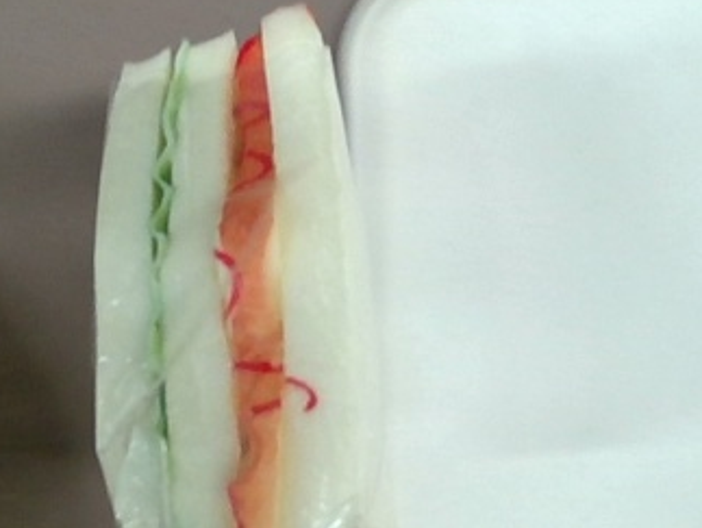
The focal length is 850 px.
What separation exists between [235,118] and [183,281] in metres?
0.039

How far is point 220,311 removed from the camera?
0.154 meters

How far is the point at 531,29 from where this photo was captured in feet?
0.980

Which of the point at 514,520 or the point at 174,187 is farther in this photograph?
the point at 514,520

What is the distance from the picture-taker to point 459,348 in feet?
1.089

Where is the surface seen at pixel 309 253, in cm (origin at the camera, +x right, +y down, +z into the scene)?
(-0.8, -0.2, 15.7)

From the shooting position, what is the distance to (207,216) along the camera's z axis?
16.7 centimetres

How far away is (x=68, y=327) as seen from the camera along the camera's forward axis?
1.091ft

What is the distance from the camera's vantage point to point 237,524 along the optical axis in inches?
5.31

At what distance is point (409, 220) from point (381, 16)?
7.4cm

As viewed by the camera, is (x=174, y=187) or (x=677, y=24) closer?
(x=174, y=187)

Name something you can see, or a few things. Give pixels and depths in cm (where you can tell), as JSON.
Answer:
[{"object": "beige tray", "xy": [690, 287], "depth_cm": 32.5}, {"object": "clear-wrapped sandwich", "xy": [227, 353]}]

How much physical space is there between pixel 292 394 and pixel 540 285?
199 millimetres

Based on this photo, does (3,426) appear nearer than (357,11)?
No

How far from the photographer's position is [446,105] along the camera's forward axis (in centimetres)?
30.6

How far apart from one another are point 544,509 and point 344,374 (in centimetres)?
23.8

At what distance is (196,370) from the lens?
150mm

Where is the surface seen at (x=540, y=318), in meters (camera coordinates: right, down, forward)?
(0.074, 0.021, 0.329)
